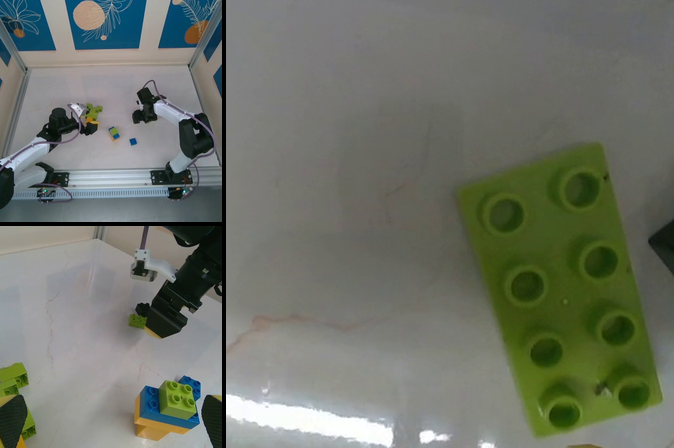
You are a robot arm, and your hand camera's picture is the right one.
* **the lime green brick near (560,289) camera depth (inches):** 4.4
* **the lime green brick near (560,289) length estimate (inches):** 2.4
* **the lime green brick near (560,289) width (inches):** 1.2
